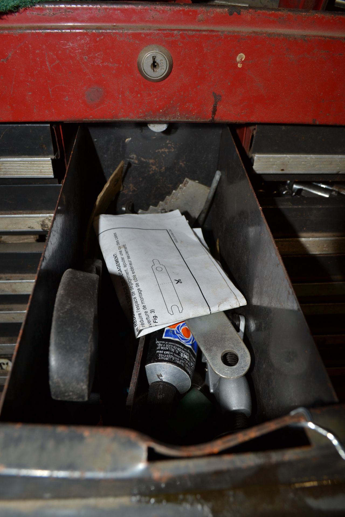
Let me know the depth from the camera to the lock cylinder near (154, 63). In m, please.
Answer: 0.232 m
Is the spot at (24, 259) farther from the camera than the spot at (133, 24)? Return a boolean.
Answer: true
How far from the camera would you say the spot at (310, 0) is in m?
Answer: 0.255 m
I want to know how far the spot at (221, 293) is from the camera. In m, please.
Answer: 0.240 m
